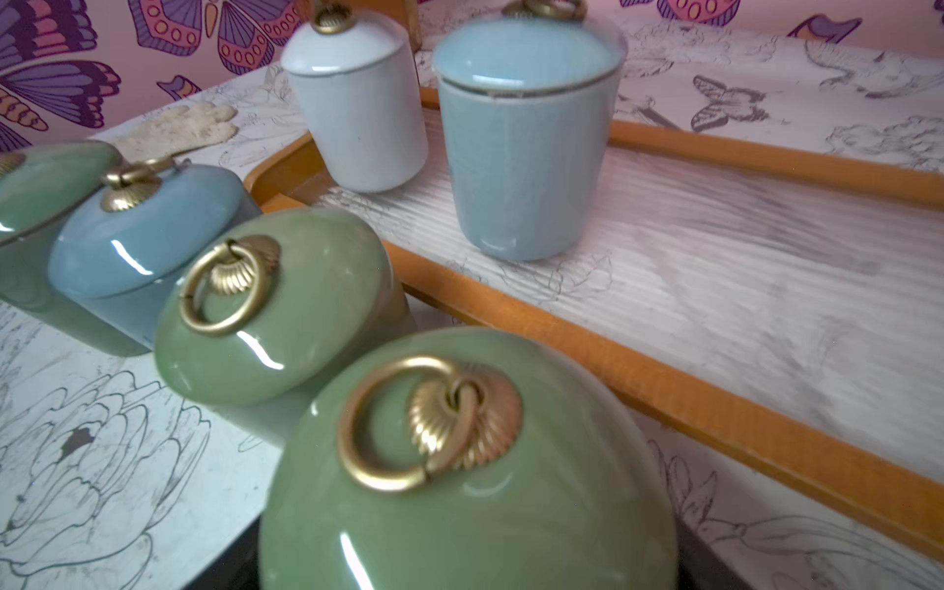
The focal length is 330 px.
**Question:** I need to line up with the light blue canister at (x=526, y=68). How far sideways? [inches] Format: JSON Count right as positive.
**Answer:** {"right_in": 0.8}

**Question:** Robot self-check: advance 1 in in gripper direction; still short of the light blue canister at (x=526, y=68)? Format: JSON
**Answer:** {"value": true}

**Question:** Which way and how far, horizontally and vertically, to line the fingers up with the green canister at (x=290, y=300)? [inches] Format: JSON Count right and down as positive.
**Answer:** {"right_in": -2.0, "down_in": -1.7}

